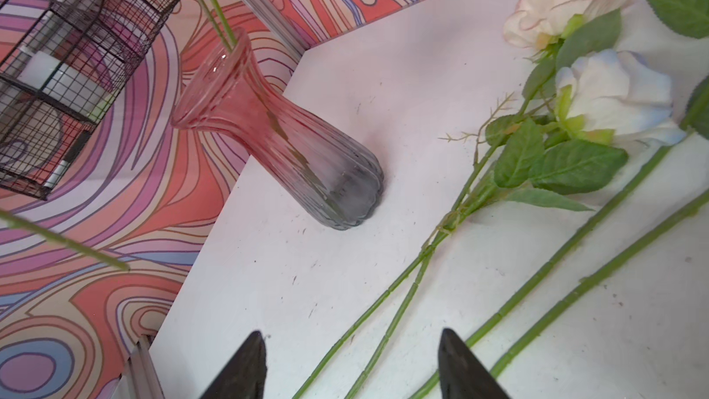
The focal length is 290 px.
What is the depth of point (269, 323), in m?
0.378
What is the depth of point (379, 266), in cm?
31.0
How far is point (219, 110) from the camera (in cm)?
22.8
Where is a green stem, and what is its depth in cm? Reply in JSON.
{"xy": [688, 210], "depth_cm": 18.0}
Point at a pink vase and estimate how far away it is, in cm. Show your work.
Position in the image: (329, 172)
Edges: (197, 71), (381, 191)
Apparent span = sqrt((381 - 197)^2 + (191 - 71)^2) = 220 px
Real span ≈ 22.1 cm
Distance from the camera = focal length * real span / apparent span = 290 * 22.1 / 220 = 29.1 cm
